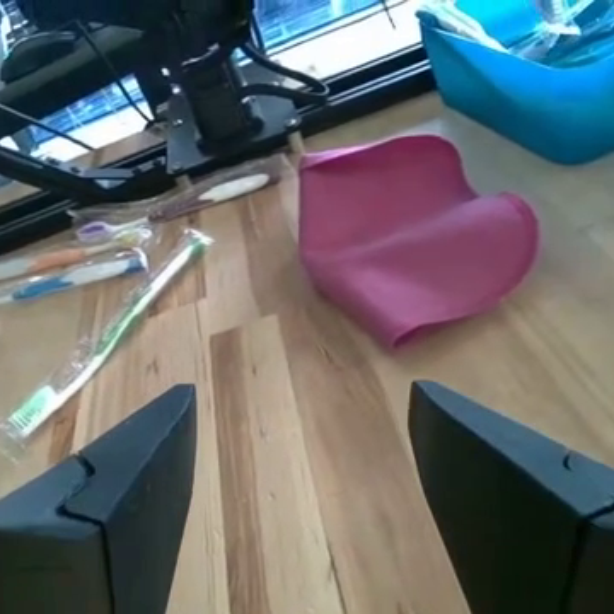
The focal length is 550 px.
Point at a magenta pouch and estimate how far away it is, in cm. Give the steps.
Position in the image: (420, 231)
Endpoints: (302, 259), (534, 214)
Size in pixels = √((534 − 302)² + (259 − 214)²) = 236 px
Physical size ≈ 12.9 cm
Distance from the camera = focal length × physical size / size in pixels = 550 × 12.9 / 236 = 30.1 cm
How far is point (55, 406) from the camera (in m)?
0.338
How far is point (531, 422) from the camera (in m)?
0.233
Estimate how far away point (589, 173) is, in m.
0.338
